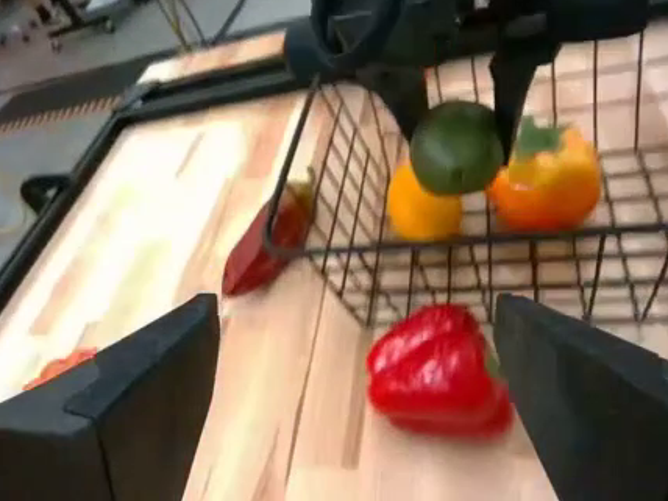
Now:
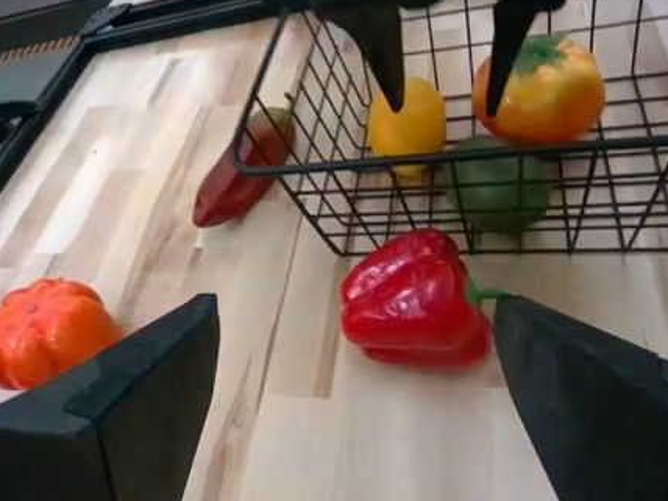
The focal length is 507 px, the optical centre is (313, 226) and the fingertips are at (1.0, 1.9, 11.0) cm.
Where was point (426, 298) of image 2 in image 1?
[450, 371]
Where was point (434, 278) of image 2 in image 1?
[456, 352]
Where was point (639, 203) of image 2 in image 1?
[649, 277]
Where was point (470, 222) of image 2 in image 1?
[488, 294]
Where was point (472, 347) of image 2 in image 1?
[495, 418]
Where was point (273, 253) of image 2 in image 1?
[298, 323]
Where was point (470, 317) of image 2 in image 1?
[493, 390]
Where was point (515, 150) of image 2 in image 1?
[525, 234]
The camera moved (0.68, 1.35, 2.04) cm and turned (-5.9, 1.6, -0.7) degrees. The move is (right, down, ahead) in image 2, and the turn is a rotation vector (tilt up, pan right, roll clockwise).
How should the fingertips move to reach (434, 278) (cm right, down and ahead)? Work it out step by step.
In image 1: (456, 352)
Lens distortion: small
Corrected for the turn = (456, 352) rotated by (5.9, -1.6, 0.7) degrees = (437, 299)
Disparity in y = 299 - 278 = 21 px
Pixels from centre = 299 - 226 = 73 px
Depth = (focal length × move down - pixels from centre × move ahead) / disparity = (507 × 1.35 - 73 × 2.04) / 21 = (684.45 - 148.92) / 21 = 535.53 / 21 = 25.5 cm
Right of the camera = (x - centre x) × depth / focal length = (434 - 313) × 25.5 / 507 = 6.1 cm
Down from the camera = (y - centre y) × depth / focal length = (278 - 226) × 25.5 / 507 = 2.6 cm
Offset = (right, down, depth) - fingertips = (6.1, 2.6, 25.5) - (1.0, 1.9, 11.0) = (5.1, 0.7, 14.5) cm
Is that point where the fingertips would close? no
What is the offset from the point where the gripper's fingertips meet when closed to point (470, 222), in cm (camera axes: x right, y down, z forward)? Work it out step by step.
In image 1: (488, 294)
Lens distortion: small
Corrected for the turn = (488, 294) rotated by (5.9, -1.6, 0.7) degrees = (470, 243)
Disparity in y = 243 - 222 = 21 px
Pixels from centre = 243 - 226 = 17 px
Depth = (focal length × move down - pixels from centre × move ahead) / disparity = (507 × 1.35 - 17 × 2.04) / 21 = (684.45 - 34.68) / 21 = 649.77 / 21 = 30.9 cm
Right of the camera = (x - centre x) × depth / focal length = (470 - 313) × 30.9 / 507 = 9.6 cm
Down from the camera = (y - centre y) × depth / focal length = (222 - 226) × 30.9 / 507 = -0.2 cm
Offset = (right, down, depth) - fingertips = (9.6, -0.2, 30.9) - (1.0, 1.9, 11.0) = (8.6, -2.1, 19.9) cm
Is that point where the fingertips would close? no
